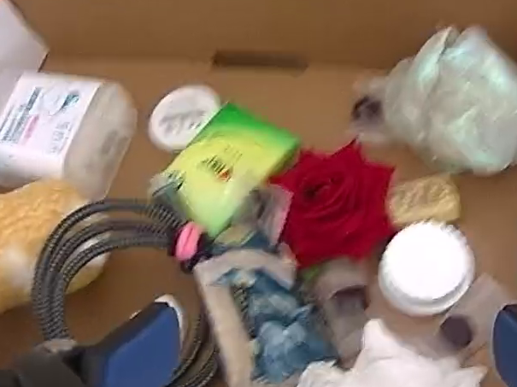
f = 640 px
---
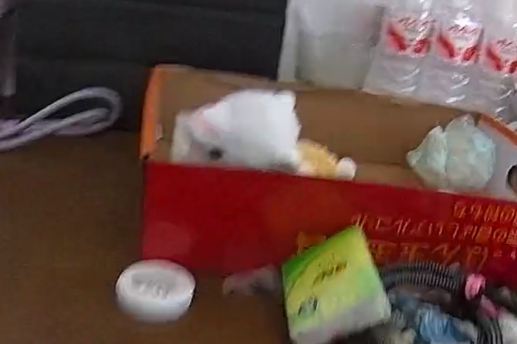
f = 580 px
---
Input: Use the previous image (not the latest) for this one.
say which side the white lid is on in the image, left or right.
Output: right
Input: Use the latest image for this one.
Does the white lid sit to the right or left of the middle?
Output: left
